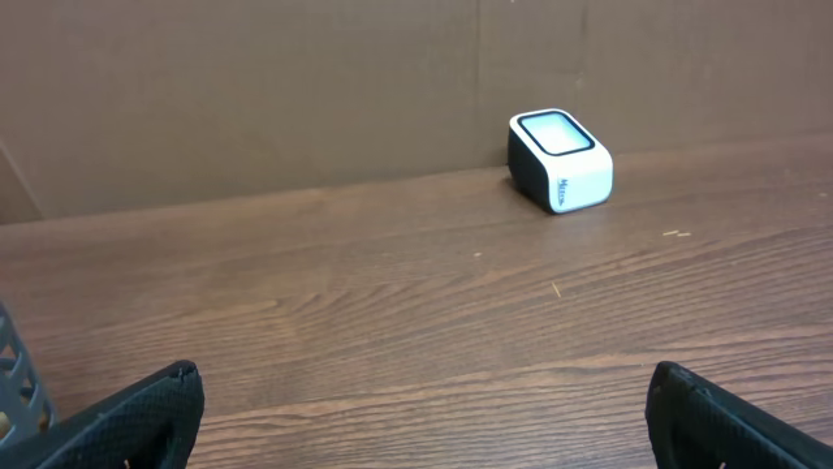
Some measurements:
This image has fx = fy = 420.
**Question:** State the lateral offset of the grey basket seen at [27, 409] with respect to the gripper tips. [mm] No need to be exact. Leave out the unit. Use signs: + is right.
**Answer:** -215

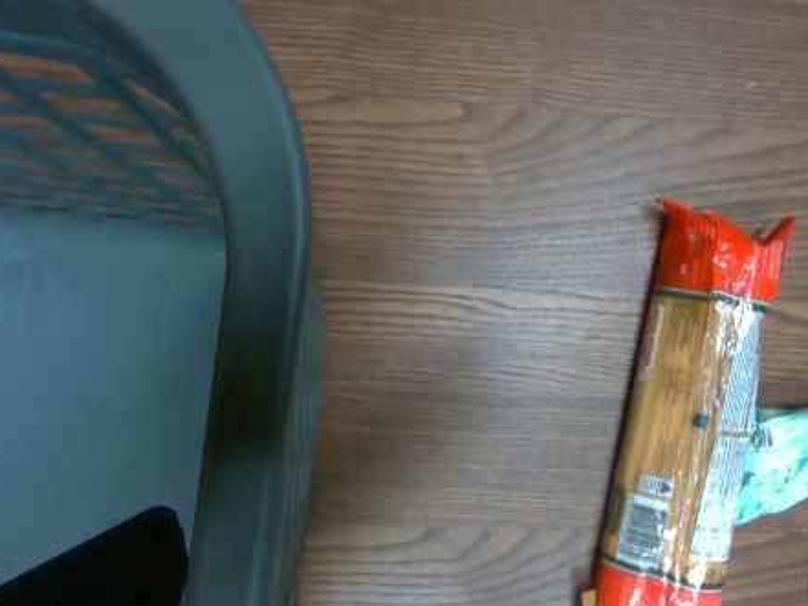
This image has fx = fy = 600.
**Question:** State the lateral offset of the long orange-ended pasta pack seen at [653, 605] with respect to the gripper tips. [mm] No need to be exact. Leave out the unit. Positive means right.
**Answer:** 105

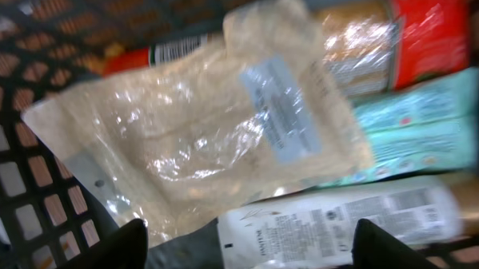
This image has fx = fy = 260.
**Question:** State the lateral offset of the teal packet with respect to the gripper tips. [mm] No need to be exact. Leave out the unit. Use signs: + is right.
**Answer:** 129

